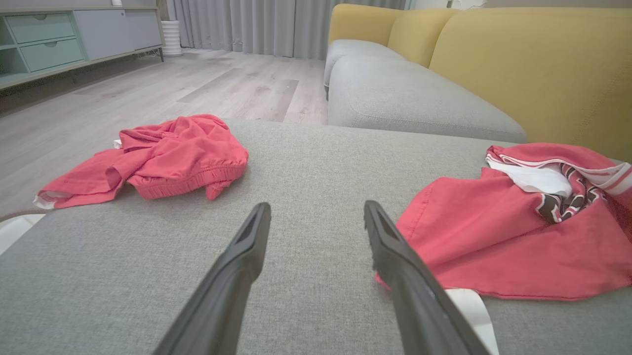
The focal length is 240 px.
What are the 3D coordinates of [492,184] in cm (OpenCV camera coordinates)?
(20.8, -0.4, 27.9)

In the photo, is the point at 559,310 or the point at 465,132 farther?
the point at 465,132

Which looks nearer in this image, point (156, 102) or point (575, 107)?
point (575, 107)

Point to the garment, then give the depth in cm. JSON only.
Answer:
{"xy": [493, 246], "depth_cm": 22.7}

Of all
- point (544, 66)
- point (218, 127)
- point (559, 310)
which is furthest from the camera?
point (544, 66)

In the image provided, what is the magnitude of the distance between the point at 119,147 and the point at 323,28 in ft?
11.738

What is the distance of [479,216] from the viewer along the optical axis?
246 mm

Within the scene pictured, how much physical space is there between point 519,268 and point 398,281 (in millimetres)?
212

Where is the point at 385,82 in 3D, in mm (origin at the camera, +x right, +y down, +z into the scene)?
(256, -389, 881)

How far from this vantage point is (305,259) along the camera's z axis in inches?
8.41

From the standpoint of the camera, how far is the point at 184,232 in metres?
0.227

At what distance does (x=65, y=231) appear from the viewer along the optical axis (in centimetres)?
22.5

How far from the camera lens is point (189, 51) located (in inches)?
122.97

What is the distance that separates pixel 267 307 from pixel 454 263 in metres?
0.165

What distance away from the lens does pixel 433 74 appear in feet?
3.771

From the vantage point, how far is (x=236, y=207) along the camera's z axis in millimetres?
255

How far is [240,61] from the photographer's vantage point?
284.7cm

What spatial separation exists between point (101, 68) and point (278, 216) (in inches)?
115.78
